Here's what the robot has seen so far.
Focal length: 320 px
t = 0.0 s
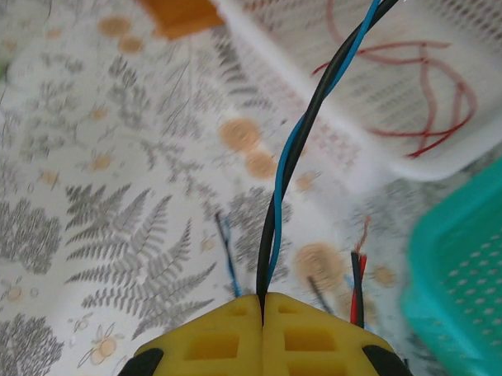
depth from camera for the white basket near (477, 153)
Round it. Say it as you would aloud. Nineteen centimetres.
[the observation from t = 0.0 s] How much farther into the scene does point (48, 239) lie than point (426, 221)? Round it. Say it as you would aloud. Nine centimetres.
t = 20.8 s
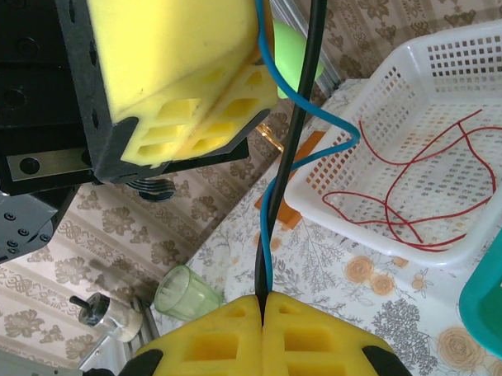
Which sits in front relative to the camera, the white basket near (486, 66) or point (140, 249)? The white basket near (486, 66).
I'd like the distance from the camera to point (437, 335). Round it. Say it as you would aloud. Thirty-three centimetres.
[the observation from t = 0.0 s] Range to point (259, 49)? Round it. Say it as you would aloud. Twenty-three centimetres.
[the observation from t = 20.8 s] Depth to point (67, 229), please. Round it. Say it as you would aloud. Sixty-six centimetres.
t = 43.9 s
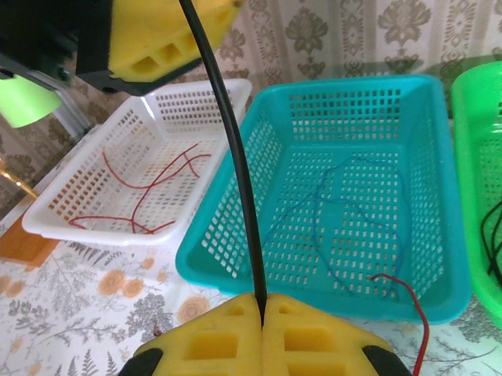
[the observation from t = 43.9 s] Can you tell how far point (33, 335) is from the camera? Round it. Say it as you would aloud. Forty-four centimetres.
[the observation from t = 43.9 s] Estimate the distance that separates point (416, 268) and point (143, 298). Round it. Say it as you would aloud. Thirty-four centimetres.
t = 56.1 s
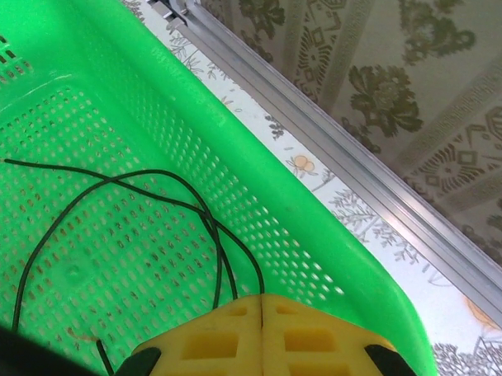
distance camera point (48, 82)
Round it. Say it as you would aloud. Twenty-seven centimetres.
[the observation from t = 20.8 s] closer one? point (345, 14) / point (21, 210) Point (21, 210).
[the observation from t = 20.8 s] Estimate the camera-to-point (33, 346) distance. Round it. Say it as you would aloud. Sixty-nine centimetres.
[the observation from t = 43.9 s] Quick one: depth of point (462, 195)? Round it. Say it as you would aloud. Thirty centimetres.
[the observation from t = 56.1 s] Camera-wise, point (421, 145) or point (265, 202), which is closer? Point (265, 202).
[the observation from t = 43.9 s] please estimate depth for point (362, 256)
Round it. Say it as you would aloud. Thirty-nine centimetres.
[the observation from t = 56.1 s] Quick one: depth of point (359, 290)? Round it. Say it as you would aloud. Thirteen centimetres.
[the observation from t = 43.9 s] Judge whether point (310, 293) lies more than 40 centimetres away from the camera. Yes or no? No.
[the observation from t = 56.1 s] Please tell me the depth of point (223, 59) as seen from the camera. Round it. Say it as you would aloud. Thirty-four centimetres.
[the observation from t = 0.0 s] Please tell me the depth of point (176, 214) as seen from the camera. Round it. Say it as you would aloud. Twenty-seven centimetres.
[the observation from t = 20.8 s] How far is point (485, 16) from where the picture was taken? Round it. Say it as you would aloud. Forty-six centimetres.
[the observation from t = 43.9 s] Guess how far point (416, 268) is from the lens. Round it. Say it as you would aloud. Thirty-three centimetres.
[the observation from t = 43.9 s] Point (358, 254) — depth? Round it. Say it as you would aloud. Thirty-nine centimetres.
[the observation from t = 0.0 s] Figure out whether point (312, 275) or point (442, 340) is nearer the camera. Point (442, 340).
